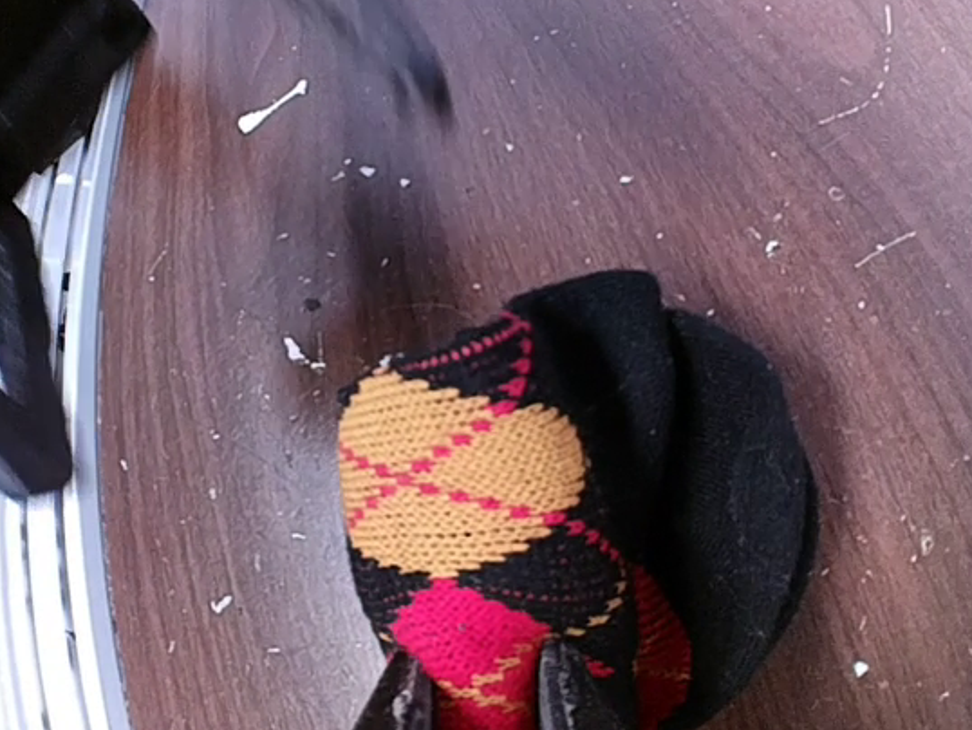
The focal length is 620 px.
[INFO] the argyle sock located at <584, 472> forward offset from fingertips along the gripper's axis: 0.3 inches
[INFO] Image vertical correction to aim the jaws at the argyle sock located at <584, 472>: up
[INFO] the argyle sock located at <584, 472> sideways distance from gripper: right 0.5 inches
